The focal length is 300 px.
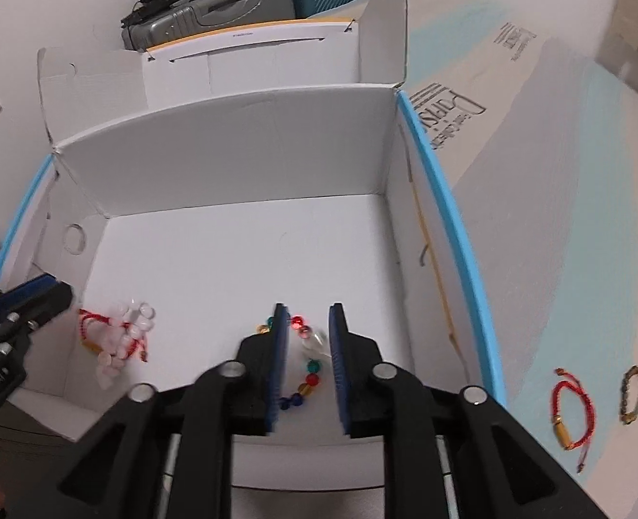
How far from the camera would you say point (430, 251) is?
6.25 inches

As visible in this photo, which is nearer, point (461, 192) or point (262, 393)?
point (262, 393)

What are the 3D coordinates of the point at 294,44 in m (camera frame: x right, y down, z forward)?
(-0.032, -0.302, 0.339)

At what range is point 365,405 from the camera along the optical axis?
0.224 ft

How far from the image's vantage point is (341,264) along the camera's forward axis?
0.248 metres

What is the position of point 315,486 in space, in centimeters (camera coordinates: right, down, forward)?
(-0.1, 16.4, 16.8)

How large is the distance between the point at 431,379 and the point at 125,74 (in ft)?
1.650

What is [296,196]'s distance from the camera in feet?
0.926

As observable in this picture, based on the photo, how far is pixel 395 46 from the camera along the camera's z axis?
18.5cm

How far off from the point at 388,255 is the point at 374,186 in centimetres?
7.0

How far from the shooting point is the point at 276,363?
0.081m

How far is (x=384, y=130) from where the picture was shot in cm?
21.6

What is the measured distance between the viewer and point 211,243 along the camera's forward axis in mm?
266

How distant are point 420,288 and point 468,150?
233mm

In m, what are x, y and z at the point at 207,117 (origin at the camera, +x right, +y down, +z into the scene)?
(-0.087, -0.109, 0.200)

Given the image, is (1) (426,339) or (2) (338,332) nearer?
(2) (338,332)

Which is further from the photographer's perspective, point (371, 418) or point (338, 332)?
point (338, 332)

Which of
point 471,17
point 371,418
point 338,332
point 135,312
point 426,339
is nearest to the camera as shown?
point 371,418

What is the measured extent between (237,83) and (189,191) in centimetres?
21.2

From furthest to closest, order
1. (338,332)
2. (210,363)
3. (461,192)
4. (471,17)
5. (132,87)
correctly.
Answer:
(471,17)
(132,87)
(461,192)
(210,363)
(338,332)

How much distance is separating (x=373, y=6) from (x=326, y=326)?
32.5 cm

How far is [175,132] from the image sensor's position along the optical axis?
207mm

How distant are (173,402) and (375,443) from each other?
6.66 inches
